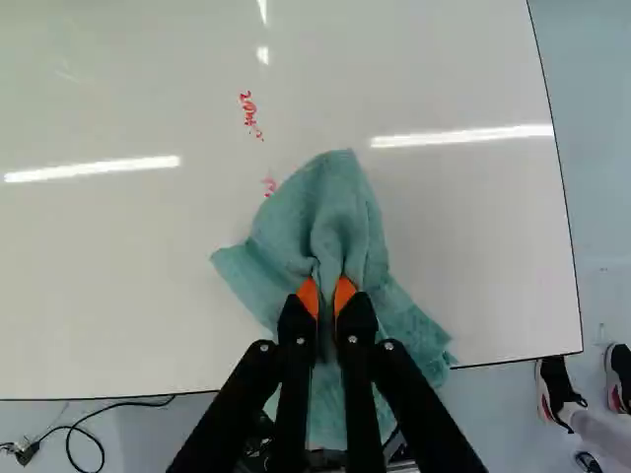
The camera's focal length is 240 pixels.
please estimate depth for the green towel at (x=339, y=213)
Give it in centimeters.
The green towel at (x=339, y=213) sits about 15.9 centimeters away.
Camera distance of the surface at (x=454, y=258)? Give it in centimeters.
The depth is 20.9 centimeters.
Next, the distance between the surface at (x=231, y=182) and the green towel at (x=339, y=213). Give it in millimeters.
115 millimeters
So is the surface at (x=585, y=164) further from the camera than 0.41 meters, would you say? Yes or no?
yes
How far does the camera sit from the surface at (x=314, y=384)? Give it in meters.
Roughly 0.150 meters.
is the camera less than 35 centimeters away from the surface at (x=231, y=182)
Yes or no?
yes
